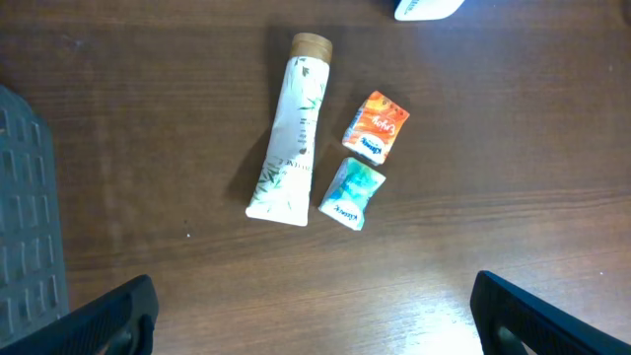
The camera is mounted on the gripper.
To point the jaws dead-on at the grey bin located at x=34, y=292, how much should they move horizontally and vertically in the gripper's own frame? left by 23.3 centimetres, down by 12.8 centimetres
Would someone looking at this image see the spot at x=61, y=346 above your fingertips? no
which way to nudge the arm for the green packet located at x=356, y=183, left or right right
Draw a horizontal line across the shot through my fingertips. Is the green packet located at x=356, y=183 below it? no
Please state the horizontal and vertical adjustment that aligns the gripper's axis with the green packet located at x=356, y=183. right by 4.6 centimetres, down by 9.4 centimetres
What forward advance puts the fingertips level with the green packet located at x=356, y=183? around 25.4 centimetres
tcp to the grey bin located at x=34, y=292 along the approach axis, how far around 12.3 centimetres
